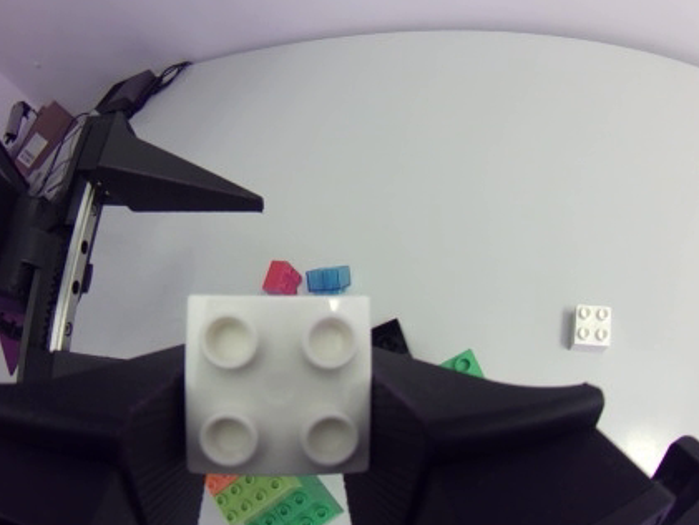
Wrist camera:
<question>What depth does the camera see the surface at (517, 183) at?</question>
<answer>It's roughly 34.3cm from the lens.</answer>
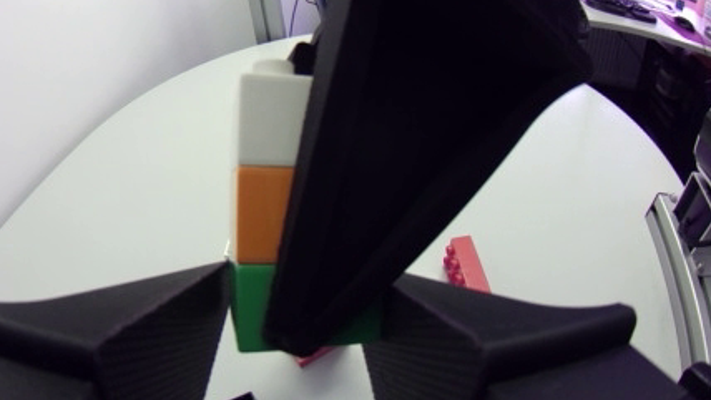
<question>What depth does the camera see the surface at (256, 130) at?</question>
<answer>It's roughly 6.8cm from the lens.</answer>
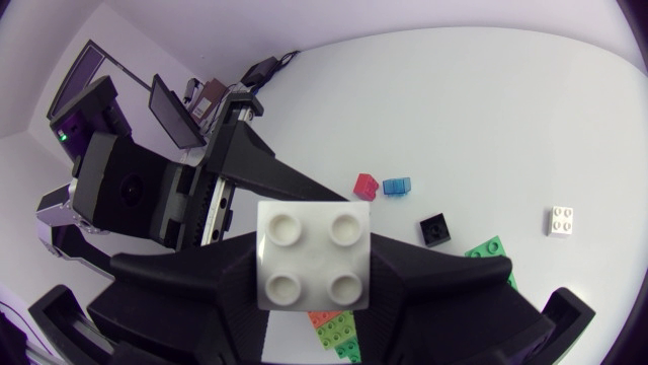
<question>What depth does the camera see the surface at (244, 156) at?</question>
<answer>It's roughly 11.0cm from the lens.</answer>
